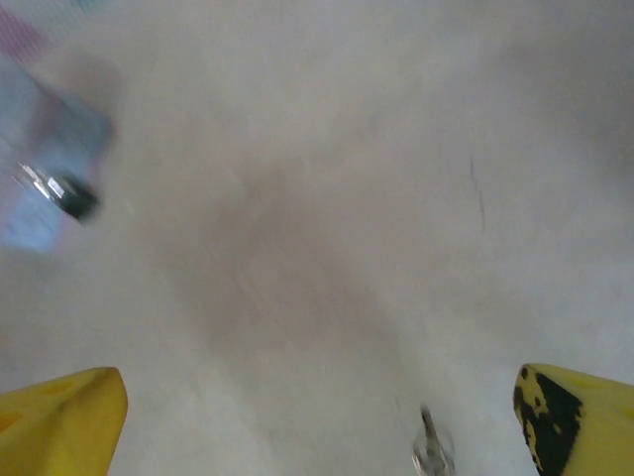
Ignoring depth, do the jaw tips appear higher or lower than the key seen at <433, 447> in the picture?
higher
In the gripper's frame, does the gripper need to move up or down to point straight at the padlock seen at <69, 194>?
down
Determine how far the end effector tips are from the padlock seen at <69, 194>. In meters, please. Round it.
0.42 meters
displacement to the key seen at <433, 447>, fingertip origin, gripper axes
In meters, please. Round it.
right 0.07 meters, then down 0.13 meters, then forward 0.08 meters
